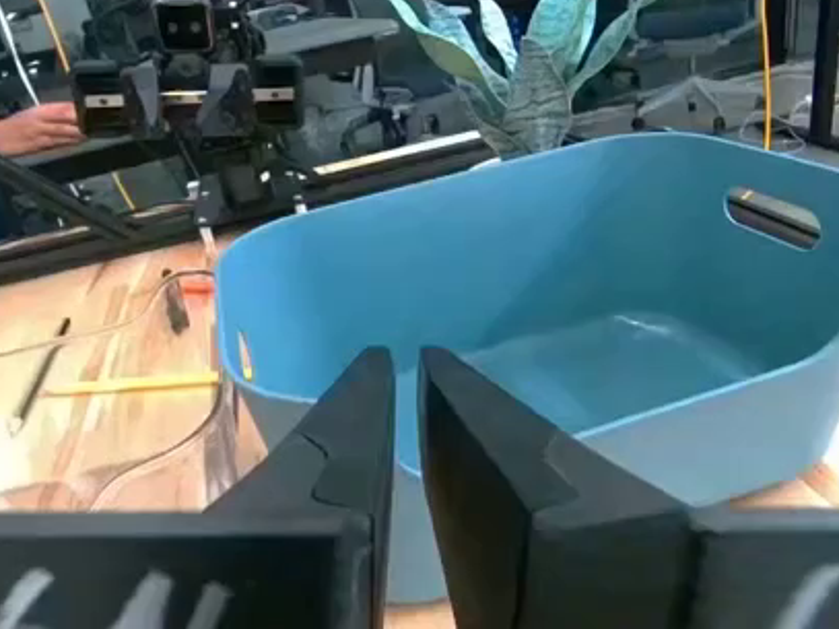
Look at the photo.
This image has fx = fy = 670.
sideways offset the teal bin at column 670, row 328 vs gripper
Tell me briefly. 19cm to the right.
Along the viewing direction, how far away is the teal bin at column 670, row 328? Tell me briefly. 41cm from the camera.
